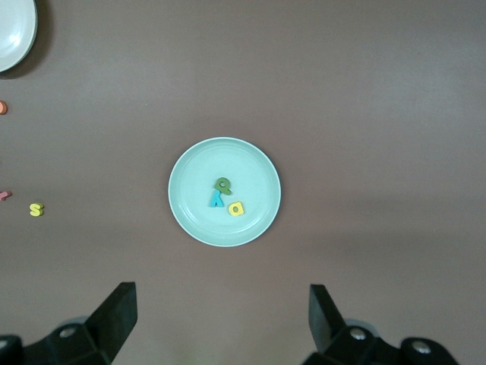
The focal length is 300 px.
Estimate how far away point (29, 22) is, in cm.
48.1
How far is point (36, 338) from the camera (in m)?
0.618
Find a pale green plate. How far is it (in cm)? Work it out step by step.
Location: (233, 159)
Endpoints: (168, 192), (280, 192)
Span in pixels = 280 - 168 = 112 px
Real span: about 19.8 cm
Depth = focal length * real span / span in pixels = 300 * 19.8 / 112 = 53.0 cm
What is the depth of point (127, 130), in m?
0.527
